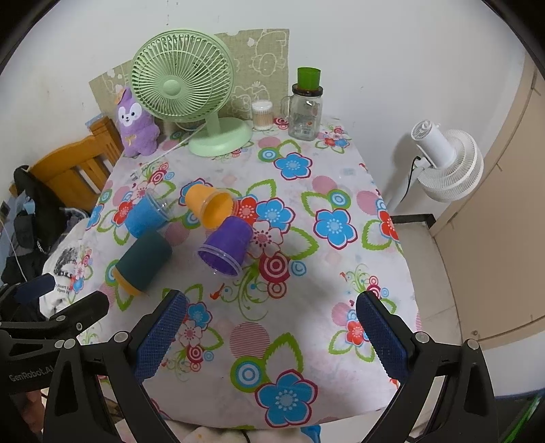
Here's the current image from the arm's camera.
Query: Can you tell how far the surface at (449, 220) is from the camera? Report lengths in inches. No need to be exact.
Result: 38 in
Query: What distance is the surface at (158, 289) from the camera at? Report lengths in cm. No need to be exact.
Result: 32 cm
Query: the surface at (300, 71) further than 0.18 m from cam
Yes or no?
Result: yes
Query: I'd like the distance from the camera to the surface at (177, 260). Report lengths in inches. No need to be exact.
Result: 14 in
